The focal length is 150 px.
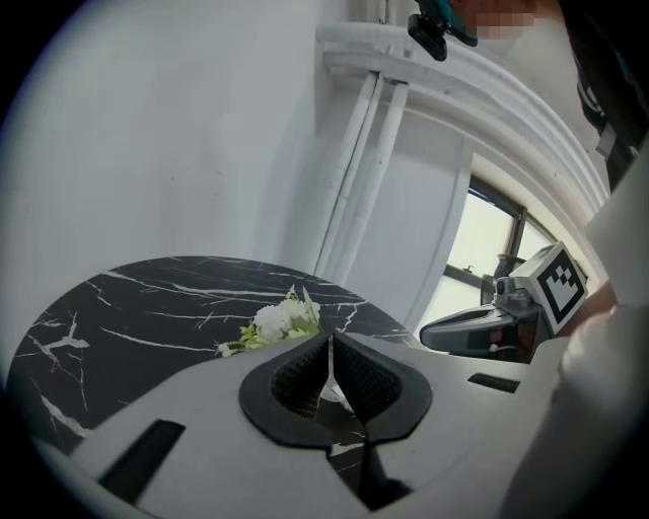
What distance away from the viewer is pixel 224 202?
1.592ft

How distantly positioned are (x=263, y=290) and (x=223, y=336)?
181 millimetres

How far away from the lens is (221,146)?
0.38 m

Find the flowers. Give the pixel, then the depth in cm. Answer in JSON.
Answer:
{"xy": [279, 319], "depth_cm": 17.8}

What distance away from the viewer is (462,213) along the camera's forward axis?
800mm

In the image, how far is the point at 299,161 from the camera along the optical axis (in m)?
0.85

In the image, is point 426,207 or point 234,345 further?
point 426,207

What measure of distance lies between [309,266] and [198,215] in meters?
0.57

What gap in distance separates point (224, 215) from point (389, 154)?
83.4 cm

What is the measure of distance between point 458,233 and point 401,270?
28.43 inches

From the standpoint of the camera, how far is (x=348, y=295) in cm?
51.2

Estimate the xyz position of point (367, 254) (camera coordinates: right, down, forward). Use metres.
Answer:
(0.250, -0.022, 0.952)

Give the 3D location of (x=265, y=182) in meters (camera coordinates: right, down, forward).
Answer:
(-0.297, -0.358, 0.655)

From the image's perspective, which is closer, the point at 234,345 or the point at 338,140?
the point at 234,345

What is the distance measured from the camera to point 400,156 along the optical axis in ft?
2.72

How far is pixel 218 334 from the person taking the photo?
200 millimetres

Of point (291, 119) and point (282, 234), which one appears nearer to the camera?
point (291, 119)

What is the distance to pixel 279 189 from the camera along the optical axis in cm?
77.7
